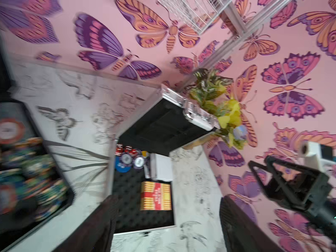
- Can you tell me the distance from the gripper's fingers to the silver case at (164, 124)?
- 28 centimetres.
